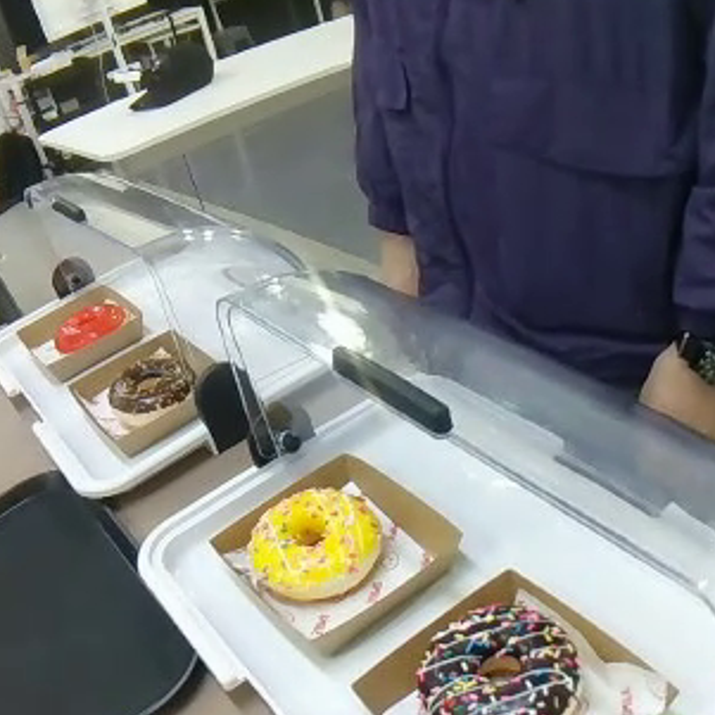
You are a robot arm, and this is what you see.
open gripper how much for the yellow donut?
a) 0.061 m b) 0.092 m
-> b)
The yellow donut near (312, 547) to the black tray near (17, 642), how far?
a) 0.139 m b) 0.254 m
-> b)
